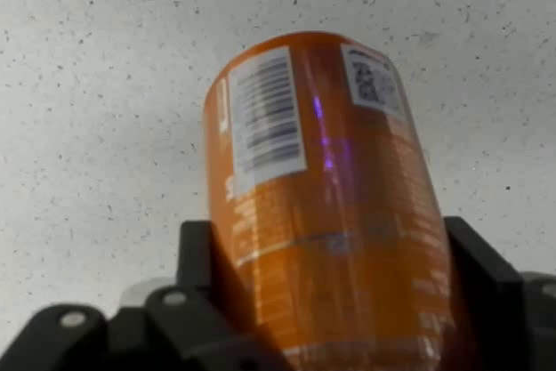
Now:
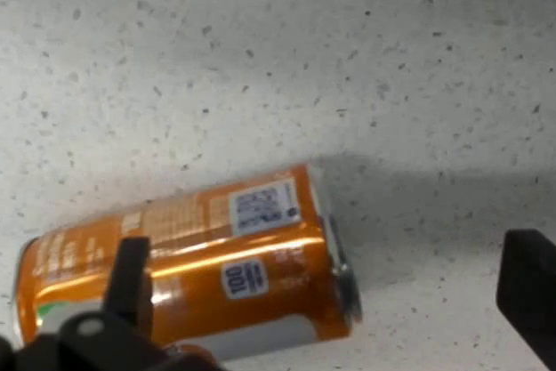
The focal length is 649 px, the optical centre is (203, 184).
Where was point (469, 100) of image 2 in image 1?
out of view
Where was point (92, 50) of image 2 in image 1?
out of view
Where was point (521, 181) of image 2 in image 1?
hidden
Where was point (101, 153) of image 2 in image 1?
[26, 32]
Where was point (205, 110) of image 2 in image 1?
[91, 2]
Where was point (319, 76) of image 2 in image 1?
out of view
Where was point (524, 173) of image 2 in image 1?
hidden
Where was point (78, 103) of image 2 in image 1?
out of view
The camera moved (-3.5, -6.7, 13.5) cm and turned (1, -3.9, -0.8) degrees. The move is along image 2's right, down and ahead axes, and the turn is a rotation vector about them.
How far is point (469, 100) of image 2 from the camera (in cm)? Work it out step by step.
Same point in image 1: out of view, so can't triangulate
Depth by eye ~ 21.6 cm
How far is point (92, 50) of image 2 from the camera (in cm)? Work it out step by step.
Same point in image 1: out of view, so can't triangulate
Depth by eye ~ 20.6 cm
